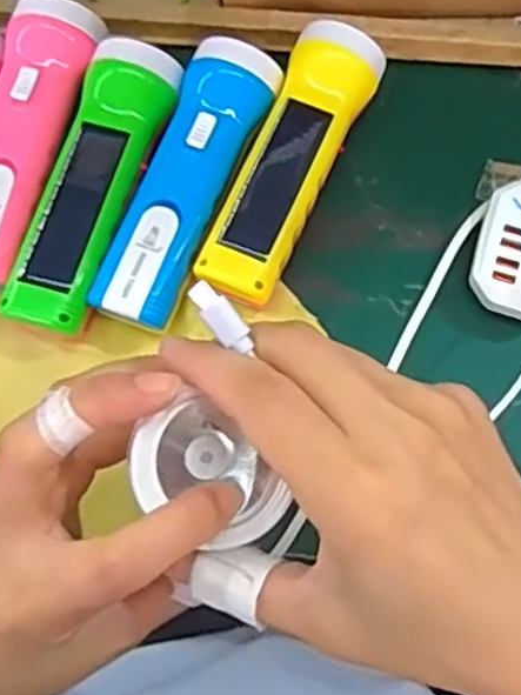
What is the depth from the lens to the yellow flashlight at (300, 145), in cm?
45.1
